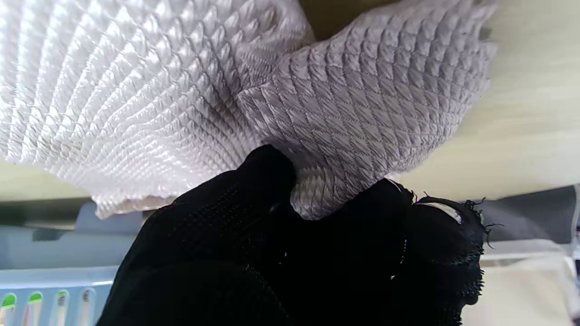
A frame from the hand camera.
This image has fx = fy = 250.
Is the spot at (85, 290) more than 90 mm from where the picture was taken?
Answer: Yes
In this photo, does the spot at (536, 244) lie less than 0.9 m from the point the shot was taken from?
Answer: Yes
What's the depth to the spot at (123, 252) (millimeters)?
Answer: 196 mm
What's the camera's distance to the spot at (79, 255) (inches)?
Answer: 7.4 in
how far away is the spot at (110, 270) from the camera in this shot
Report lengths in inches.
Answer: 7.2 in
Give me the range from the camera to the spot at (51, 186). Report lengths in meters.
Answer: 0.174 m
